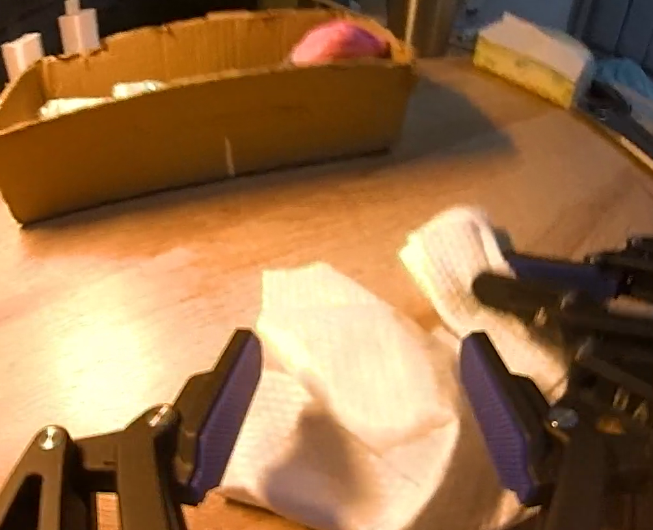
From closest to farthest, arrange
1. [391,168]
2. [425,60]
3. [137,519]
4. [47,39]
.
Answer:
[137,519] < [391,168] < [425,60] < [47,39]

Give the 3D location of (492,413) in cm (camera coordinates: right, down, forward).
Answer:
(4.0, 3.7, 8.7)

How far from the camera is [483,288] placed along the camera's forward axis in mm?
157

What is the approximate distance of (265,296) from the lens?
0.566ft

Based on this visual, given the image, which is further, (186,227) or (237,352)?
(186,227)

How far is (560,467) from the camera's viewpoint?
0.060m

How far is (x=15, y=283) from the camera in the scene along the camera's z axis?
0.167m

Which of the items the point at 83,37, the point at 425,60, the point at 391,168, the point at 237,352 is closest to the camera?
the point at 237,352

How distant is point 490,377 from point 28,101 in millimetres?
317

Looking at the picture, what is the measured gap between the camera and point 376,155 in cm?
25.1

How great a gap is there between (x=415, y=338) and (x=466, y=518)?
0.216 feet

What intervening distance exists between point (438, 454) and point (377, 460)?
0.068 feet

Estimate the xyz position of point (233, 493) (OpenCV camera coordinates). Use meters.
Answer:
(-0.030, 0.071, 0.107)

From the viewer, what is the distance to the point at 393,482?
101 millimetres

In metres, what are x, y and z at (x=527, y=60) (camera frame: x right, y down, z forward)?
(0.198, -0.203, 0.322)

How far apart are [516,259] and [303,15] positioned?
9.64 inches

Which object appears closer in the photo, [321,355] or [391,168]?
[321,355]

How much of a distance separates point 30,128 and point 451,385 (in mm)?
216

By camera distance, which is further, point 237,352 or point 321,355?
point 321,355

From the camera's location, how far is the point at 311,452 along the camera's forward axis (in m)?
0.115

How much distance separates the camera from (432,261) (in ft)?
0.567

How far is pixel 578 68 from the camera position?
0.958ft

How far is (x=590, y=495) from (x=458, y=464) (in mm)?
48
